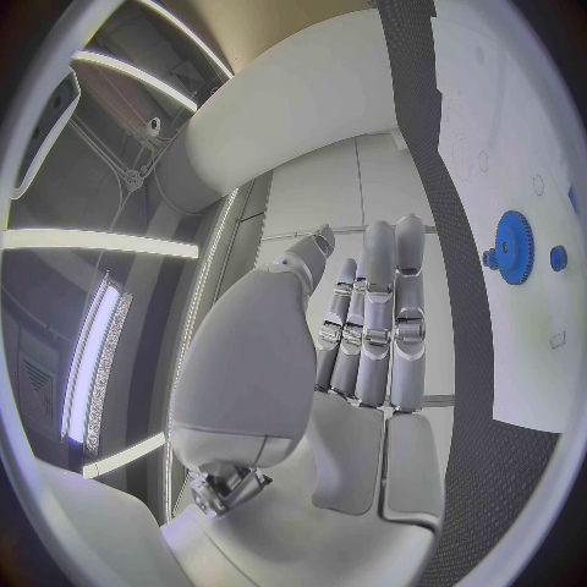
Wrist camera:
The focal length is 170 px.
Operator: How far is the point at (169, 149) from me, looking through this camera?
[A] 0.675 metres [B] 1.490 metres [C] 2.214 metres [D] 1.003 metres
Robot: [D] 1.003 metres
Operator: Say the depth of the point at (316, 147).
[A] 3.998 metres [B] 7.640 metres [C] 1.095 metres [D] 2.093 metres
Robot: [C] 1.095 metres
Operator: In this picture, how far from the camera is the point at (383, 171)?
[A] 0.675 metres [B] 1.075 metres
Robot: [B] 1.075 metres
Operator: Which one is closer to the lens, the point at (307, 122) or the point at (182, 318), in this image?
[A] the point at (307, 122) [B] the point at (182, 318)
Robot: [A] the point at (307, 122)
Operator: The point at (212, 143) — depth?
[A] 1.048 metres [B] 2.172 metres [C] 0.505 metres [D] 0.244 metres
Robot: [A] 1.048 metres
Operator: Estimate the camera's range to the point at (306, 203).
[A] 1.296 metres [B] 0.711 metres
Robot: [A] 1.296 metres
